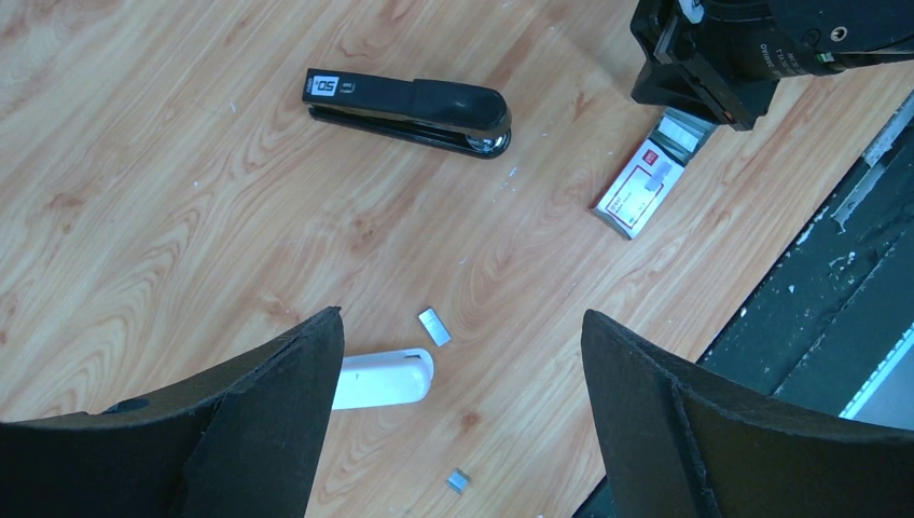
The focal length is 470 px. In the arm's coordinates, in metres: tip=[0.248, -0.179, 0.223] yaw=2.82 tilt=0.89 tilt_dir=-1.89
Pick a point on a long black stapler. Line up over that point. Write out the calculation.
Long black stapler: pixel (448, 116)
Spot straight below the gripper: (460, 285)
Gap right in the picture: about -0.009 m
Gap up in the picture: about 0.111 m
Picture right, in the arm's axes = (cos(yaw), sin(yaw)) = (cos(2.82), sin(2.82)) = (-0.949, 0.316)
Picture up, in the arm's axes = (-sin(yaw), cos(yaw)) = (-0.316, -0.949)
Move = gap right * picture right + gap up * picture up = -0.009 * (-0.949, 0.316) + 0.111 * (-0.316, -0.949) = (-0.027, -0.108) m
New position = tip + move = (0.248, -0.179) + (-0.027, -0.108) = (0.221, -0.287) m
Distance to move = sqrt((-0.027)^2 + (-0.108)^2) = 0.111 m
Lined up before moving (within 0.02 m)? 0.111 >= 0.02, so no
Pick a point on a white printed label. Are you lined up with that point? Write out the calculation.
White printed label: pixel (324, 81)
Spot straight below the gripper: (460, 285)
Gap right in the picture: about -0.095 m
Gap up in the picture: about 0.140 m
Picture right, in the arm's axes = (cos(yaw), sin(yaw)) = (cos(2.82), sin(2.82)) = (-0.949, 0.316)
Picture up, in the arm's axes = (-sin(yaw), cos(yaw)) = (-0.316, -0.949)
Move = gap right * picture right + gap up * picture up = -0.095 * (-0.949, 0.316) + 0.140 * (-0.316, -0.949) = (0.046, -0.163) m
New position = tip + move = (0.248, -0.179) + (0.046, -0.163) = (0.294, -0.342) m
Distance to move = sqrt(0.046^2 + (-0.163)^2) = 0.169 m
Lined up (within 0.02 m)? 0.169 >= 0.02, so no
